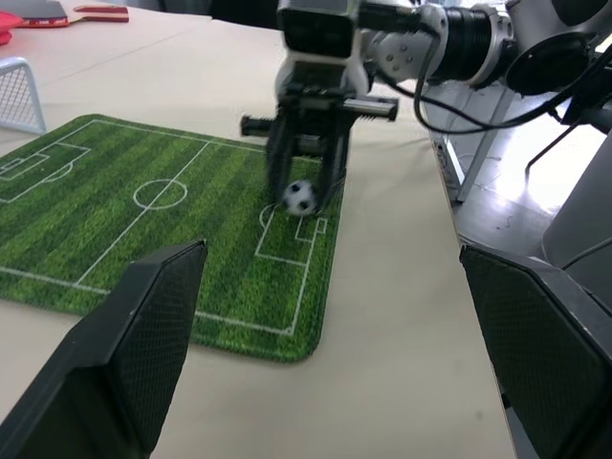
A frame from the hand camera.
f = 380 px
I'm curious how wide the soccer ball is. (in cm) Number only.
1.9

